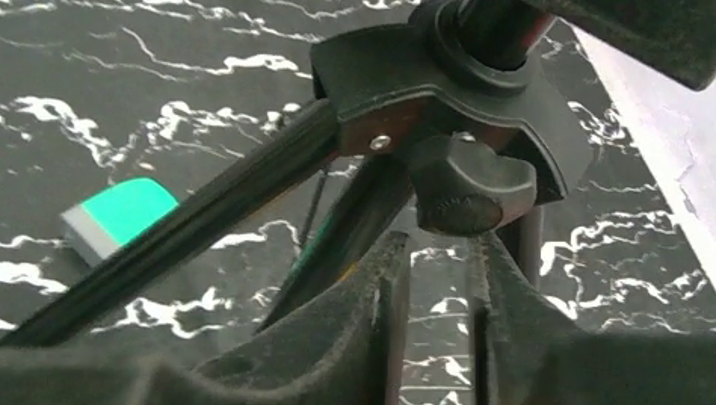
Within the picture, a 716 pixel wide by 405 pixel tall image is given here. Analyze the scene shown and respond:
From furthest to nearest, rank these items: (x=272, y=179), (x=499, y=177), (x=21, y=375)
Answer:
(x=272, y=179) → (x=499, y=177) → (x=21, y=375)

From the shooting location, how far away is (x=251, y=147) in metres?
0.456

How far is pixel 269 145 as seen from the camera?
155 millimetres

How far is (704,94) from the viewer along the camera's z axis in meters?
0.570

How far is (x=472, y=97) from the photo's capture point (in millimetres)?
136

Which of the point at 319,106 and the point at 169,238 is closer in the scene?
the point at 319,106

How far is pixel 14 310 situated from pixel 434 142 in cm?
29.7

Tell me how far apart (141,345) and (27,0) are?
0.244m

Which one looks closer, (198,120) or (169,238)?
(169,238)

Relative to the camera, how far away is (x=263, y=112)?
0.474 m

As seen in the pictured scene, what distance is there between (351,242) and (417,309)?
0.300 meters

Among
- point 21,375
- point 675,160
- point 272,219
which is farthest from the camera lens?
point 675,160

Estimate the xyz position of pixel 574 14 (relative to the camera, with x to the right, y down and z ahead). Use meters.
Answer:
(0.037, -0.032, 0.105)

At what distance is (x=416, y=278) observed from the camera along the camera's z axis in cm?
44.6

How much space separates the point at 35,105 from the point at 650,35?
0.398m

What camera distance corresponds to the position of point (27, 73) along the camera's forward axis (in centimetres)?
42.9

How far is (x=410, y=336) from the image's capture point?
0.423m

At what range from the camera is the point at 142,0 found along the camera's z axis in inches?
19.25

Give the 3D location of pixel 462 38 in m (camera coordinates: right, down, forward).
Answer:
(0.022, -0.035, 0.136)

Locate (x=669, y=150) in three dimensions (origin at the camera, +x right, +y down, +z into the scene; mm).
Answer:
(307, -51, 604)

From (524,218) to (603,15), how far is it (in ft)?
0.169

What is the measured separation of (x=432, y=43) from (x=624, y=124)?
550 millimetres

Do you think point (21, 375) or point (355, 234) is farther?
point (355, 234)
